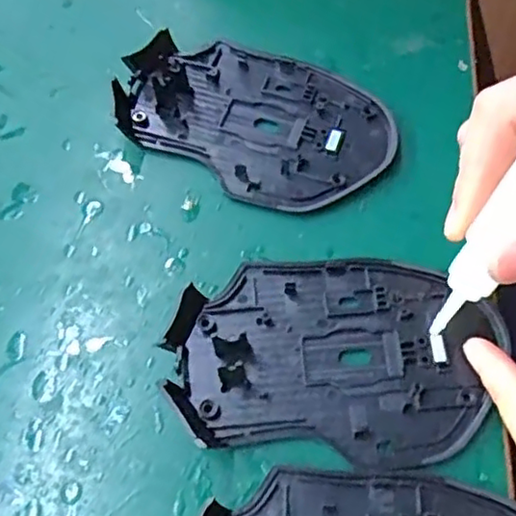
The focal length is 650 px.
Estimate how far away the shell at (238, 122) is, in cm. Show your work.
Edge pixels: (114, 80), (385, 170)
Actual span ≈ 12.0 cm
Span in the image = √((385 - 114)² + (170 - 80)²) = 286 px
Depth = focal length × actual span / span in the image = 650 × 12.0 / 286 = 27.3 cm
